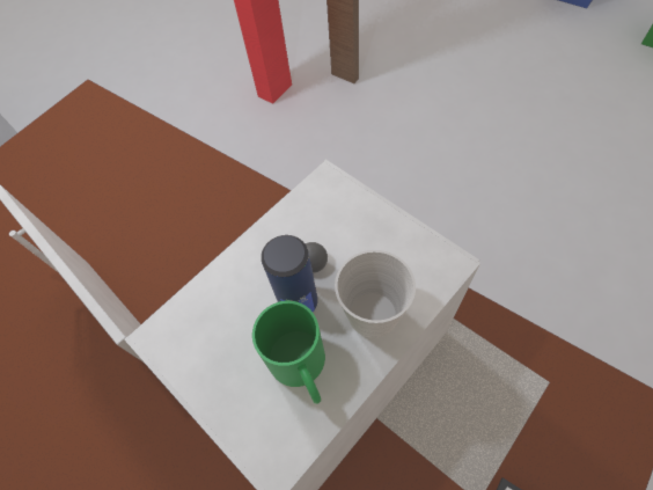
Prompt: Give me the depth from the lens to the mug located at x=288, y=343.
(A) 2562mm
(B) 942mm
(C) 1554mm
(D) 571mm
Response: (D)

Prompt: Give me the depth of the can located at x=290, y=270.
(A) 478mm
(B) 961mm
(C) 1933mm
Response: (A)

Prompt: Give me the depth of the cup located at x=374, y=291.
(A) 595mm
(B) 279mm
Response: (A)

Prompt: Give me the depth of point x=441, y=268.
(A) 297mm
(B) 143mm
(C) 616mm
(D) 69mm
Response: (C)

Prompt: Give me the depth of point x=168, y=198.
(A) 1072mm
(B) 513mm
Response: (A)

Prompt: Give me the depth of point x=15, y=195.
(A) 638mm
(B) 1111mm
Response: (B)

